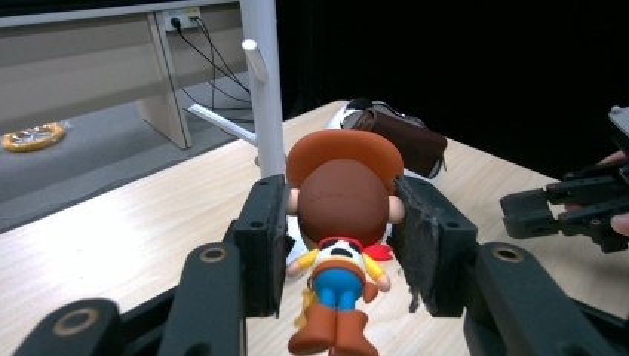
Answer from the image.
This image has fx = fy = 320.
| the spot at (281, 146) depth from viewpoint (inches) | 9.6 |
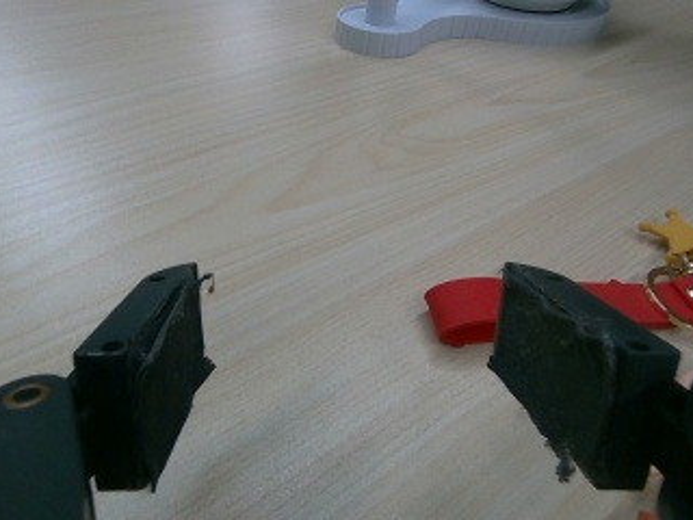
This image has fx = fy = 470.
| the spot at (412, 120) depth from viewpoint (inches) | 9.9 |
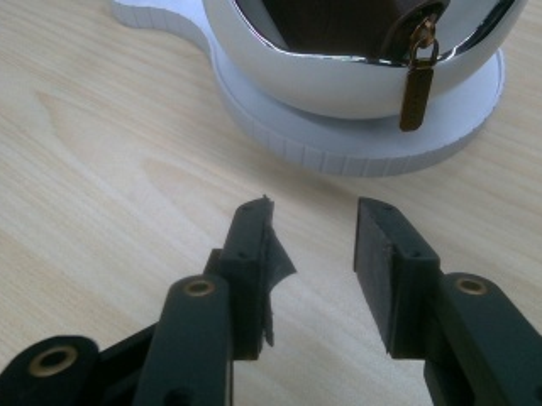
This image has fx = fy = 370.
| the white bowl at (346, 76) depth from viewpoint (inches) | 5.2 |
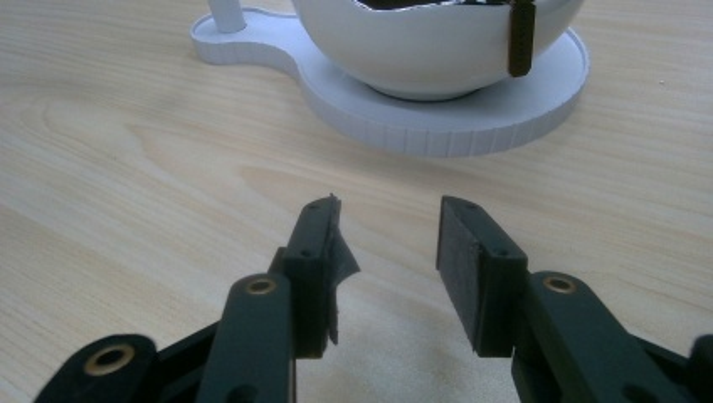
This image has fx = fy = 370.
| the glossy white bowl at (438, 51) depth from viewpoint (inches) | 5.4 |
